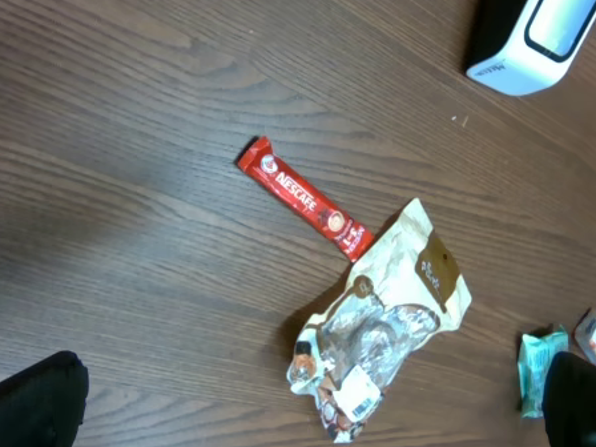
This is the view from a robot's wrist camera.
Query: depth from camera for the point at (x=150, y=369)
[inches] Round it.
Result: 14
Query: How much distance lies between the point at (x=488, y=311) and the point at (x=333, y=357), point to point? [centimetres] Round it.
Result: 23
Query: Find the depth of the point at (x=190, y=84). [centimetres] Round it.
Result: 34
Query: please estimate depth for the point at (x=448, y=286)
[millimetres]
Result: 464
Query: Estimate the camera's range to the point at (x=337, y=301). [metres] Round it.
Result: 0.41
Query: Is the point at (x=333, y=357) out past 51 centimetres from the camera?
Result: no
